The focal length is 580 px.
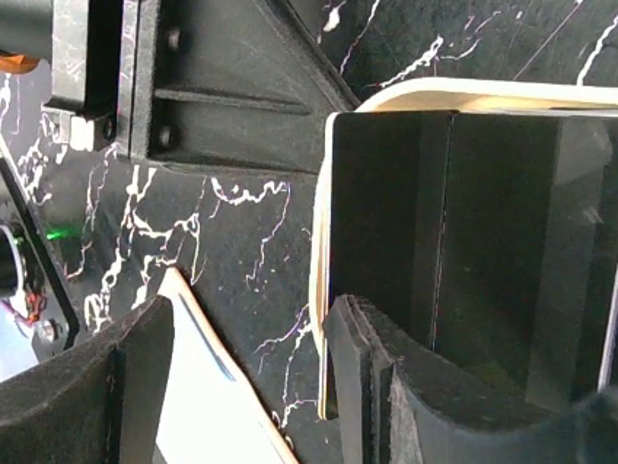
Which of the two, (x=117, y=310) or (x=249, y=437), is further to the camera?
(x=117, y=310)

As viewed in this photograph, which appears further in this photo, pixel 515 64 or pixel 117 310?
pixel 117 310

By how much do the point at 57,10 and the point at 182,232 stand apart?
6.63 inches

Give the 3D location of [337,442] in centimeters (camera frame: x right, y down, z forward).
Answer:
(1.2, 9.0, 24.5)

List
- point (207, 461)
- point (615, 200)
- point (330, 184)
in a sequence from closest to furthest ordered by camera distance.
point (615, 200) < point (330, 184) < point (207, 461)

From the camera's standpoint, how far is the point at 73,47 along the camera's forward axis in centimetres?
15.3

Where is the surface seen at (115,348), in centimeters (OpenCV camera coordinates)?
(-3.5, 2.1, 10.2)

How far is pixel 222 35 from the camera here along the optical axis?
0.557ft

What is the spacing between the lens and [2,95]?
0.490 metres

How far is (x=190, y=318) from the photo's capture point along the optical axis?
0.304 metres

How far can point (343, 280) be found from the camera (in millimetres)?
149

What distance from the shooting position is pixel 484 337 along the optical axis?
14.7 centimetres

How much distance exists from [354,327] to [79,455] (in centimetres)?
6.3

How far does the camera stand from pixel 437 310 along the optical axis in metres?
0.150

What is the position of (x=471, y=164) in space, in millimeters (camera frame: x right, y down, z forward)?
(40, -17, 143)

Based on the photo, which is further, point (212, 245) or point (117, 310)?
point (117, 310)

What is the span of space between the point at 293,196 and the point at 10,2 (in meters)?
0.124

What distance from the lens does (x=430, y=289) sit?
0.150 metres

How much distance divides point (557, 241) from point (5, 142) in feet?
1.649

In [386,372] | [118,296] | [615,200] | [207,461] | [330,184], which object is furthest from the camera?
[118,296]

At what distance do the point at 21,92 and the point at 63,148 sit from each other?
8.7 centimetres

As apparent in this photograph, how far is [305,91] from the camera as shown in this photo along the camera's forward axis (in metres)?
0.177

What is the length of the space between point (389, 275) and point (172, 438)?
0.827ft
